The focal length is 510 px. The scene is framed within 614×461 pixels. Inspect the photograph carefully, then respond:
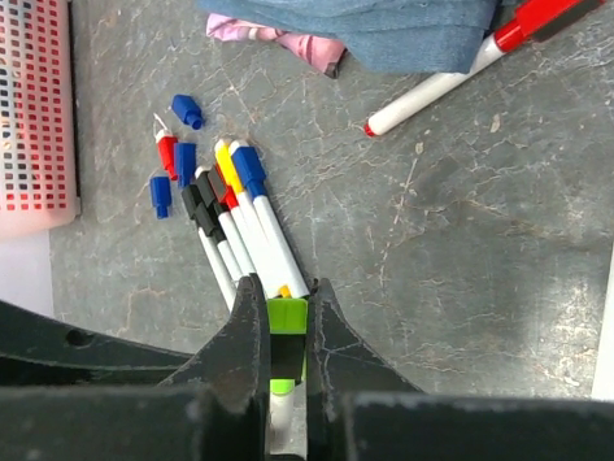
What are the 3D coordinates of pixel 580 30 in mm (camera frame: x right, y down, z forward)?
(94, -69, 175)

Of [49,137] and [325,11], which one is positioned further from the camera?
[49,137]

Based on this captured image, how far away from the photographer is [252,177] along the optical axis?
0.305m

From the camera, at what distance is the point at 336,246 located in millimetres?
269

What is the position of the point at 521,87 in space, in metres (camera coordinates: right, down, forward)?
(0.081, -0.054, 0.192)

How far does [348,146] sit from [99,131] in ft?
1.165

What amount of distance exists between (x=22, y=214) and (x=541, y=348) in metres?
0.507

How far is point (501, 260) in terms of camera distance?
0.658 ft

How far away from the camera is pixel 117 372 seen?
6.84 inches

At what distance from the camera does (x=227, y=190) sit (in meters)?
0.324

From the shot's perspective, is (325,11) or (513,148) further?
(325,11)

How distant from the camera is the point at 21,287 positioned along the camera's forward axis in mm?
730

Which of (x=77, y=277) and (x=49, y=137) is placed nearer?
(x=49, y=137)

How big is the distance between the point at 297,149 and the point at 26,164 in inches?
14.51

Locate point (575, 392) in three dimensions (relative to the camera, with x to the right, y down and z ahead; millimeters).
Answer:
(97, 59, 182)

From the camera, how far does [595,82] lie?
0.172 m

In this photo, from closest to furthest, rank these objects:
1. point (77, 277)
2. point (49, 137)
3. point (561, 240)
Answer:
point (561, 240)
point (49, 137)
point (77, 277)

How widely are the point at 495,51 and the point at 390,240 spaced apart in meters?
0.094

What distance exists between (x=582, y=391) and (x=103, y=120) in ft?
1.566

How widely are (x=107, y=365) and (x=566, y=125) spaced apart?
18.2 cm

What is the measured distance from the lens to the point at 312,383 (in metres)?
0.077

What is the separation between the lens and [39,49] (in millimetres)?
529

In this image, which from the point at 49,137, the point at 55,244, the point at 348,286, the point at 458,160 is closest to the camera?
the point at 458,160
